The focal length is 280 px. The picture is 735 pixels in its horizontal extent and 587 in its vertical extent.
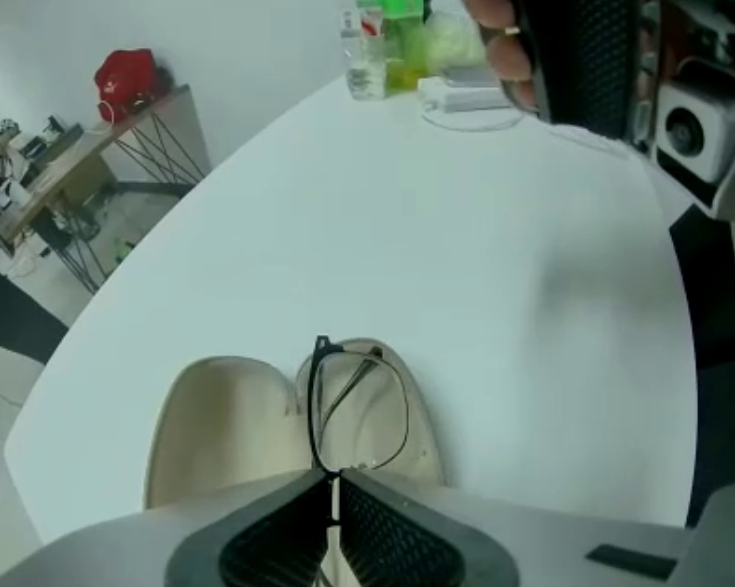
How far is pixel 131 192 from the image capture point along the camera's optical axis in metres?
1.90

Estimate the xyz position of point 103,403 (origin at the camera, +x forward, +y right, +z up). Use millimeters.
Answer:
(176, -238, -94)

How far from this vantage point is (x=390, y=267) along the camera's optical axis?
23.8 cm

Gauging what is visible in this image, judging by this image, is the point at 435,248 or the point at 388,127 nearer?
the point at 435,248

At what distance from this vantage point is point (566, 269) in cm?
23.0

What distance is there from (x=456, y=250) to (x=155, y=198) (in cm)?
235.6

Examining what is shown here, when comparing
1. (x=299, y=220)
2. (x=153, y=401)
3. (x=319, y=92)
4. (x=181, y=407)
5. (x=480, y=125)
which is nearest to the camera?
(x=181, y=407)

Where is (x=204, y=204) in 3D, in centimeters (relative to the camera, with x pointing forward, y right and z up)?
(32.5, -20.6, 12.2)

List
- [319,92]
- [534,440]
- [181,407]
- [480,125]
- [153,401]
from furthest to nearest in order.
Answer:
1. [319,92]
2. [480,125]
3. [153,401]
4. [534,440]
5. [181,407]

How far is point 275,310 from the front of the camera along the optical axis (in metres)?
0.22

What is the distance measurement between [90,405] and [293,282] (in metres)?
0.23

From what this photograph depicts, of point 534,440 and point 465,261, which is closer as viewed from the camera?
point 534,440

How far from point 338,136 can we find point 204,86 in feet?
3.76

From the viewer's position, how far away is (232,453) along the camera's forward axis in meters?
0.14

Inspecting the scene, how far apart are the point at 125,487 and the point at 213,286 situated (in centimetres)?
19.2

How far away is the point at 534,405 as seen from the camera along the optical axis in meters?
0.17

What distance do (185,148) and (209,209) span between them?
4.912 ft

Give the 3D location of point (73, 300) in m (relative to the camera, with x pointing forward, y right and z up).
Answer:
(1.276, -1.908, 0.025)

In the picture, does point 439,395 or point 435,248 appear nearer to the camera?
point 439,395

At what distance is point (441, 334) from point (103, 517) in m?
0.31

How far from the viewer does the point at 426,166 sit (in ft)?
1.07

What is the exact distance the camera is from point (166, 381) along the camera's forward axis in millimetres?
189

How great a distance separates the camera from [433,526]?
0.186ft
